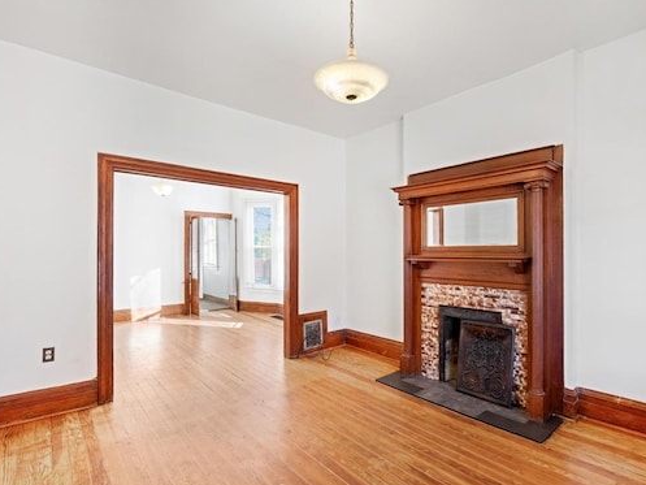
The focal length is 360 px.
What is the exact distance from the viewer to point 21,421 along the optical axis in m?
3.06

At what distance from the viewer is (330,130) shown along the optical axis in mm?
4948

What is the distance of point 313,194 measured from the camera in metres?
5.00

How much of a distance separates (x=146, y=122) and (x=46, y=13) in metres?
1.08

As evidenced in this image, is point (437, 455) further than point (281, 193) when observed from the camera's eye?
No

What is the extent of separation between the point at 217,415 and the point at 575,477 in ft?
8.61

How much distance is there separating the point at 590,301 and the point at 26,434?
449 centimetres

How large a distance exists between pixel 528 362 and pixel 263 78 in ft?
11.6

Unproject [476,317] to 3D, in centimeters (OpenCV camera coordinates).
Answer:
(149, 73, 333)

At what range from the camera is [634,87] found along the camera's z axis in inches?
101

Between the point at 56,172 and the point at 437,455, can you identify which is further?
the point at 56,172

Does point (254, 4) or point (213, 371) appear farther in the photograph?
point (213, 371)

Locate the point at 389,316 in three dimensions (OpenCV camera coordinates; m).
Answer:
(0.88, 0.96, 4.58)

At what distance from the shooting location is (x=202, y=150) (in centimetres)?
404

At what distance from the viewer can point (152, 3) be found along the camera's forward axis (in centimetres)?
254

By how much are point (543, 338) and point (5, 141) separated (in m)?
4.59

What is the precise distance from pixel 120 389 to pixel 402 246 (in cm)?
331

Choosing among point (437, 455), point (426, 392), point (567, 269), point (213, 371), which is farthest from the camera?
point (213, 371)

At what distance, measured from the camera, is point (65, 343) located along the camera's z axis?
3289 millimetres

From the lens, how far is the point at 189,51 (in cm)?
311

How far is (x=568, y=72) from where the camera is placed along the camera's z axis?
2.82 m

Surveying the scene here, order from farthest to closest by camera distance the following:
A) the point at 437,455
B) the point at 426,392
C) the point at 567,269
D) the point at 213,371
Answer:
the point at 213,371, the point at 426,392, the point at 567,269, the point at 437,455

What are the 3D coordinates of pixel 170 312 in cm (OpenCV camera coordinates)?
(-309, 146, 777)
